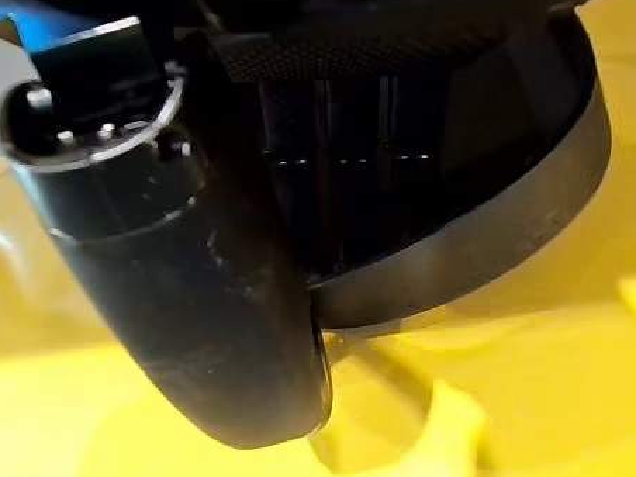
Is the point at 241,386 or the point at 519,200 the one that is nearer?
the point at 241,386

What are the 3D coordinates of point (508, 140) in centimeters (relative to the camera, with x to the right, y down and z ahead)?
(4.5, -2.3, 10.0)

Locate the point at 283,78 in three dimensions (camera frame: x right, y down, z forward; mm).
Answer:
(-5, -25, 65)

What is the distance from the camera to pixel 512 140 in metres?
0.101

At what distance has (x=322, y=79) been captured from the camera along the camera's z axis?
0.066 m

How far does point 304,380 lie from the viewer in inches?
3.02

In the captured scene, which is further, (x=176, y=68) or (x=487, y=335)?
(x=487, y=335)

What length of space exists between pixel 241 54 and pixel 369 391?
3.65 inches

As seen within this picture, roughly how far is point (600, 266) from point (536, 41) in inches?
2.74

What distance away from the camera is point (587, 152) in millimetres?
107

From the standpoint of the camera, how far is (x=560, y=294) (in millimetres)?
125

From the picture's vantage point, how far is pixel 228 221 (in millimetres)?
63

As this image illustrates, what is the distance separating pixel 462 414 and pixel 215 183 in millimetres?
88

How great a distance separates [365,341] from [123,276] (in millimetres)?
83

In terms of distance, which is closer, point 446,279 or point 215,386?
point 215,386

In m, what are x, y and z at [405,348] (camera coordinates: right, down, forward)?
(0.025, 0.031, 0.123)

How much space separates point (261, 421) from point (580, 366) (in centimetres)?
8.6

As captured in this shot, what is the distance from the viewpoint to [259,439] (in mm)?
81

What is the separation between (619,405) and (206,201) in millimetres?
108

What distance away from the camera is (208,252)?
0.203ft

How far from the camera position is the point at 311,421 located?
0.085 m
